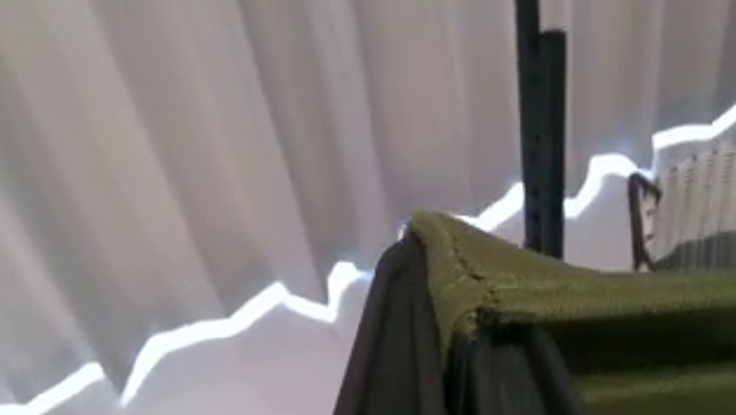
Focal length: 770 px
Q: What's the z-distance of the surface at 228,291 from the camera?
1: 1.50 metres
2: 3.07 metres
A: 1
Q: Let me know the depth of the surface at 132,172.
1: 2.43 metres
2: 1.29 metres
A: 2
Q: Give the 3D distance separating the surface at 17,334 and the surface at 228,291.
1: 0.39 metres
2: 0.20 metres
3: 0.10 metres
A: 1
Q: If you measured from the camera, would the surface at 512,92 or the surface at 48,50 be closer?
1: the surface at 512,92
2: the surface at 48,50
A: 2
